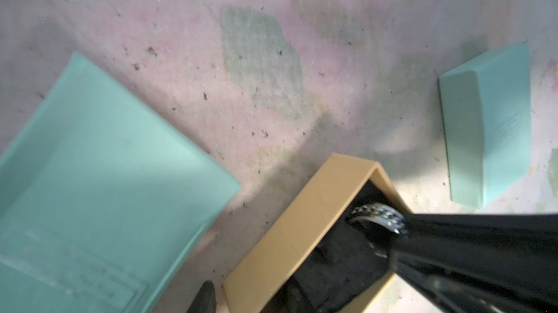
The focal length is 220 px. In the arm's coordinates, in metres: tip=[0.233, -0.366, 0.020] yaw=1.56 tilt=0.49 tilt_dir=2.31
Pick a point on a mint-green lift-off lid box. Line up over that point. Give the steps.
Mint-green lift-off lid box: at (483, 88)
Where the gripper would land: (249, 283)
Gap right in the picture ≈ 0.124 m
Gap up in the picture ≈ 0.081 m
Picture right, in the arm's axes = (cos(yaw), sin(yaw)) = (cos(1.56), sin(1.56)) = (0.011, 1.000)
Picture up, in the arm's axes = (-sin(yaw), cos(yaw)) = (-1.000, 0.011)
Move = gap right × picture right + gap up × picture up = 0.124 × (0.011, 1.000) + 0.081 × (-1.000, 0.011) = (-0.080, 0.125) m
Goal = tip + move = (0.233, -0.366) + (-0.080, 0.125) = (0.153, -0.241) m
Distance to move = √((-0.080)² + 0.125²) = 0.148 m
Lined up before the move (within 0.02 m)? 0.148 ≥ 0.02, so no
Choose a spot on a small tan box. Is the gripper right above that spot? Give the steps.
Small tan box: at (285, 260)
Where the gripper would land: (249, 283)
Gap right in the picture ≈ 0.009 m
Gap up in the picture ≈ 0.016 m
Picture right, in the arm's axes = (cos(yaw), sin(yaw)) = (cos(1.56), sin(1.56)) = (0.011, 1.000)
Picture up, in the arm's axes = (-sin(yaw), cos(yaw)) = (-1.000, 0.011)
Move = gap right × picture right + gap up × picture up = 0.009 × (0.011, 1.000) + 0.016 × (-1.000, 0.011) = (-0.016, 0.009) m
Goal = tip + move = (0.233, -0.366) + (-0.016, 0.009) = (0.217, -0.357) m
Distance to move = √((-0.016)² + 0.009²) = 0.018 m
Lined up (within 0.02 m)? 0.018 < 0.02, so yes
